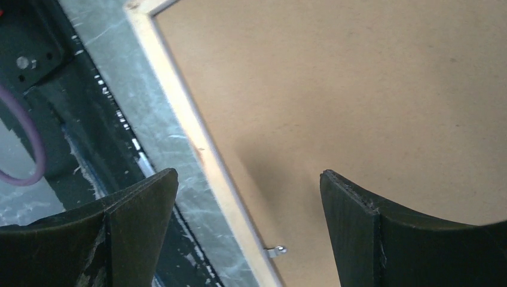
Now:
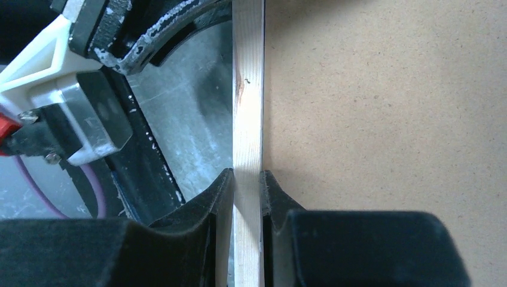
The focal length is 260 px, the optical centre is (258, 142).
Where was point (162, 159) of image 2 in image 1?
[115, 105]
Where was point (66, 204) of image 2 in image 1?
[17, 170]
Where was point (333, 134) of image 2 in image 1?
[288, 46]
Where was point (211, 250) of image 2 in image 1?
on the gripper
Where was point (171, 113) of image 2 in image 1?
[120, 51]
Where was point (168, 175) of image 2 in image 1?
[123, 122]
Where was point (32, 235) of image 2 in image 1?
on the gripper
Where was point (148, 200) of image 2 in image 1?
[104, 153]
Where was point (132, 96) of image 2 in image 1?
[77, 36]
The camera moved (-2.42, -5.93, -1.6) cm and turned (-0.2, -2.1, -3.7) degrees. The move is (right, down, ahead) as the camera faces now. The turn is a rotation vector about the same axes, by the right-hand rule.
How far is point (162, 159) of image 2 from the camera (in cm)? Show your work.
Same point in image 1: (115, 105)
Lens distortion: small
With the camera's turn undone = (115, 105) rotated by (0.2, 2.1, 3.7) degrees = (130, 96)
Parallax in y = 96 − 159 = -63 px
Pixels from centre = 96 − 142 = -46 px
Depth = (focal length × move down − pixels from centre × move ahead) ÷ parallax = (260 × (-5.93) − (-46) × (-1.6)) ÷ (-63) = (-1541.8 − 73.6) ÷ (-63) = -1615.4 ÷ (-63) = 25.6 cm
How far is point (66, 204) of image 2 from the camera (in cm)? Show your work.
Same point in image 1: (17, 170)
Lens distortion: small
With the camera's turn undone = (17, 170) rotated by (0.2, 2.1, 3.7) degrees = (33, 153)
Parallax in y = 153 − 204 = -51 px
Pixels from centre = 153 − 142 = 11 px
Depth = (focal length × move down − pixels from centre × move ahead) ÷ parallax = (260 × (-5.93) − 11 × (-1.6)) ÷ (-51) = (-1541.8 − (-17.6)) ÷ (-51) = -1524.2 ÷ (-51) = 29.9 cm
